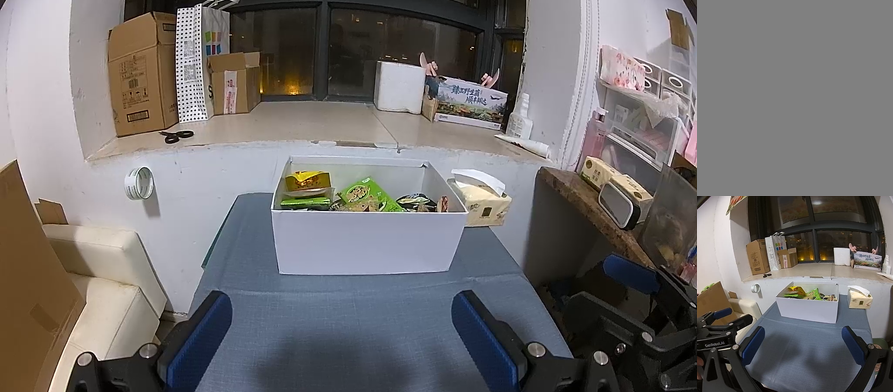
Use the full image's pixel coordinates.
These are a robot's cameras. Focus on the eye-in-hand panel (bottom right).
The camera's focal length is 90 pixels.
The depth of the spot at pixel 822,225 is 79.5 cm.
The distance between the lens and the spot at pixel 732,301 is 108.4 cm.
The distance separating the tissue box seen at 859,299 and the spot at pixel 785,222 is roughly 124.0 cm.
The scene depth at the tissue box seen at 859,299 is 39.4 cm.
The Euclidean distance from the spot at pixel 762,361 to the spot at pixel 767,266 measures 92.2 cm.
Between the spot at pixel 762,361 and the spot at pixel 826,235, the nearer to the camera turns out to be the spot at pixel 762,361.
The spot at pixel 767,266 lies at roughly 97.6 cm from the camera.
